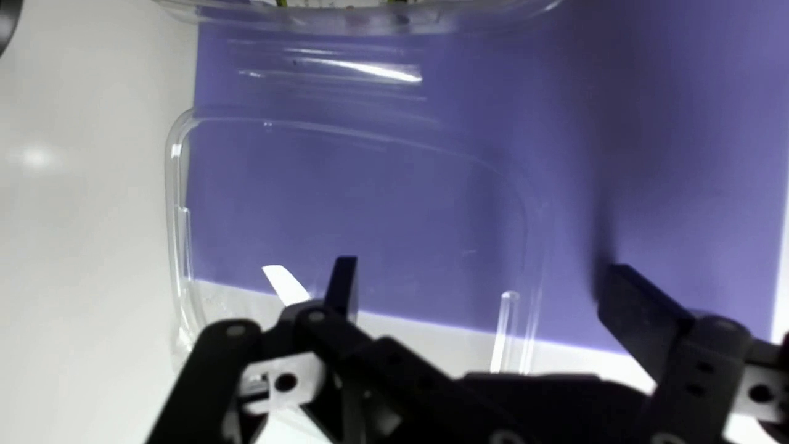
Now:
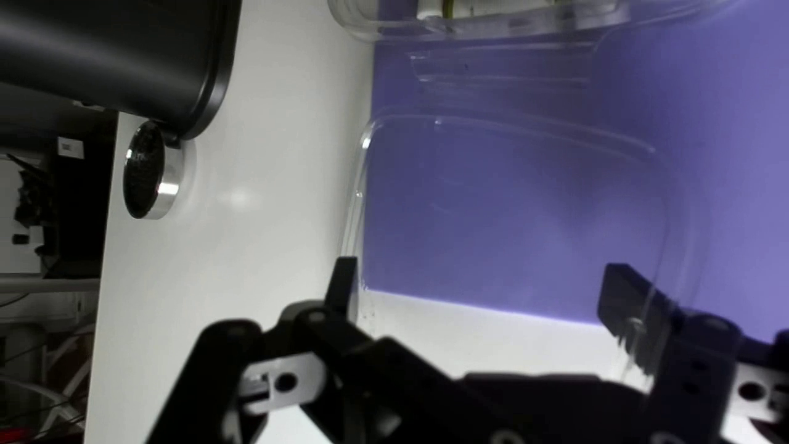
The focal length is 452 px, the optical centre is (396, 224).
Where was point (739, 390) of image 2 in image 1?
on the gripper
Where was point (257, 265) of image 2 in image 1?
[59, 244]
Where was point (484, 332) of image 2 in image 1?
hidden
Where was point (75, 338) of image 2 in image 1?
out of view
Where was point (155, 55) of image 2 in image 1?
out of view
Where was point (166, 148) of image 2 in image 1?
out of view
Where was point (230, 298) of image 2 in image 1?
[24, 281]
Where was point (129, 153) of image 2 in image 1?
out of view
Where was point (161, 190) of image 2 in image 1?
out of view
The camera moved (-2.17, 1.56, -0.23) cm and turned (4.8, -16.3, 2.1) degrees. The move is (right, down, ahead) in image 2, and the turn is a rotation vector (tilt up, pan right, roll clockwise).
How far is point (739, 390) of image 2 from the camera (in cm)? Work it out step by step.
Match in image 1: it moves with the camera, so can't triangulate
Estimated depth ≈ 11.5 cm
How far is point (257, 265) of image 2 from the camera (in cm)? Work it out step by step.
Match in image 1: (59, 244)
Lens distortion: small
Corrected for the turn = (59, 244) rotated by (-4.8, 16.3, -2.1) degrees = (228, 285)
Disparity in x = 228 - 257 = -29 px
Pixels from centre = 228 - 396 = -168 px
Depth = (focal length * move right - pixels from centre * move ahead) / disparity = (452 * (-2.17) - (-168) * (-0.23)) / (-29) = (-980.84 - 38.64) / (-29) = -1019.48 / (-29) = 35.2 cm
